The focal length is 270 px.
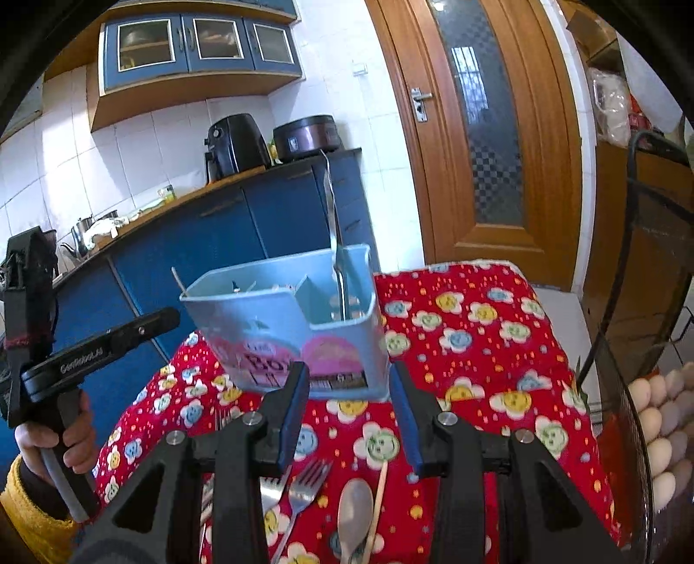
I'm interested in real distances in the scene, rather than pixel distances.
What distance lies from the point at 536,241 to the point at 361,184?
3.219 feet

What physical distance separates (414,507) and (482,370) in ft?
0.50

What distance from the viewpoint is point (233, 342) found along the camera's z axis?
0.23 metres

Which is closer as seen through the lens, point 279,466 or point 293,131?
point 279,466

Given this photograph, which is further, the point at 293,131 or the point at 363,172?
the point at 363,172

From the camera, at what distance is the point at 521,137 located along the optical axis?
834 millimetres

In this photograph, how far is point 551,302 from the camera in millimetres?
1052

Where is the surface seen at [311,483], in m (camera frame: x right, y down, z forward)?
(-0.030, 0.146, 0.176)

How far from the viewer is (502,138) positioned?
2.911ft

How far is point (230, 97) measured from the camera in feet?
3.44

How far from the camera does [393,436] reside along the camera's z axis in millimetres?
198

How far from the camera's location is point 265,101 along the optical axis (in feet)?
4.15

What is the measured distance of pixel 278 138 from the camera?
1.09 metres

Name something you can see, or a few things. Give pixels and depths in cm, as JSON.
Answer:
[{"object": "blue caddy", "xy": [286, 330], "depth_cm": 20.9}, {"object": "spoon", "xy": [354, 516], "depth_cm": 14.5}, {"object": "thin chopstick", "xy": [378, 499], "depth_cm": 15.6}, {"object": "bench", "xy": [477, 330], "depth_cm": 29.4}]

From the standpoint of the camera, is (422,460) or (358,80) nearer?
(422,460)

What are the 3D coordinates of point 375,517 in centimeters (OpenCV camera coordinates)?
(1.9, 15.4, 14.3)

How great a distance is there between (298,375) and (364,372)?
0.13 metres

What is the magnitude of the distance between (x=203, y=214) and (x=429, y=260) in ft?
3.91
